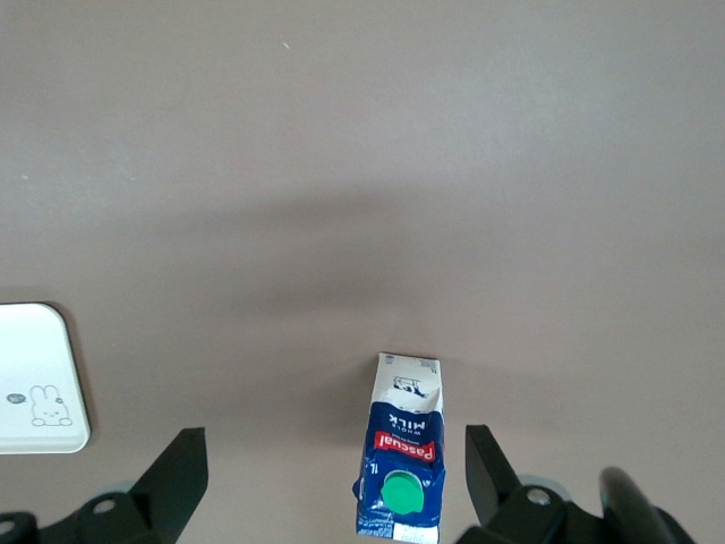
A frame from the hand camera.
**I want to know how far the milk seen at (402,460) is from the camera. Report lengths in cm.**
roughly 37.3 cm

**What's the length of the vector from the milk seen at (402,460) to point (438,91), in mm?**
roughly 369 mm

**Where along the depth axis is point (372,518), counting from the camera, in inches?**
roughly 14.5 in

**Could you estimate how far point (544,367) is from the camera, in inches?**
roughly 21.0 in

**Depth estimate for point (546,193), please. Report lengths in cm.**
roughly 48.2 cm

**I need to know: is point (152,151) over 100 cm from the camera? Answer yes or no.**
no

